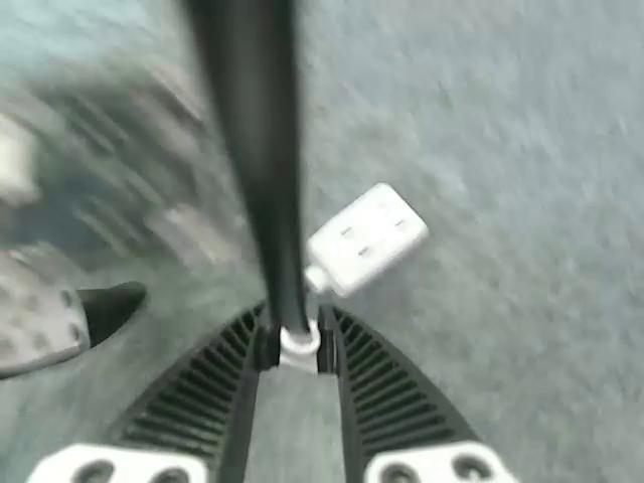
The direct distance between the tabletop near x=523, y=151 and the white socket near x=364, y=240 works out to 11 cm.
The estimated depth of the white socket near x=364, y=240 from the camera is 20 cm.
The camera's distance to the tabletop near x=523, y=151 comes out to 24 cm.
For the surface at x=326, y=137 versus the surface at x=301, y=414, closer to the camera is the surface at x=301, y=414.
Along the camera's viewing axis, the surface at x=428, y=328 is 21 cm out.
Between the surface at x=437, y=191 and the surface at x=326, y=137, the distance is 6 cm.
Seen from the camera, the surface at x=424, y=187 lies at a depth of 23 cm.
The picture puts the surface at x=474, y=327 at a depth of 21 cm.
